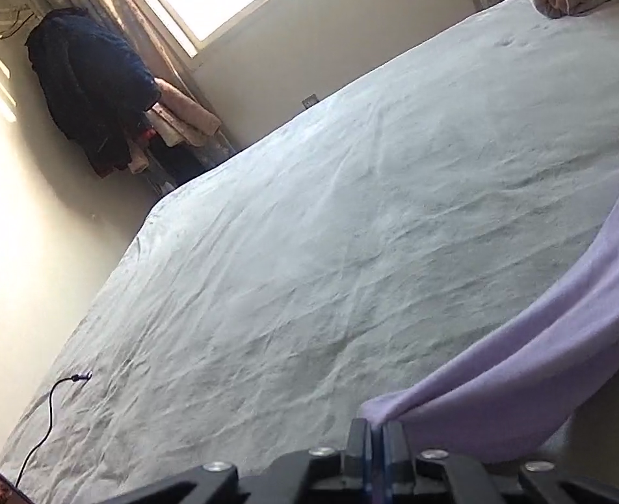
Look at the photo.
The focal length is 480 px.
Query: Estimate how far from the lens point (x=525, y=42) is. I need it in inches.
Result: It's 30.7 inches away.
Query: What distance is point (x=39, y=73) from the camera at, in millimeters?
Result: It's 2242 millimeters away.
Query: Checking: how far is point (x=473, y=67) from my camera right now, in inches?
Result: I'd say 32.9 inches.
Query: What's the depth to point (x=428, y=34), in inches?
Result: It's about 88.3 inches away.
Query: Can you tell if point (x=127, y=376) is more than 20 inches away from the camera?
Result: Yes
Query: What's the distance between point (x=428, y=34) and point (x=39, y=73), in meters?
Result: That's roughly 2.069 meters.
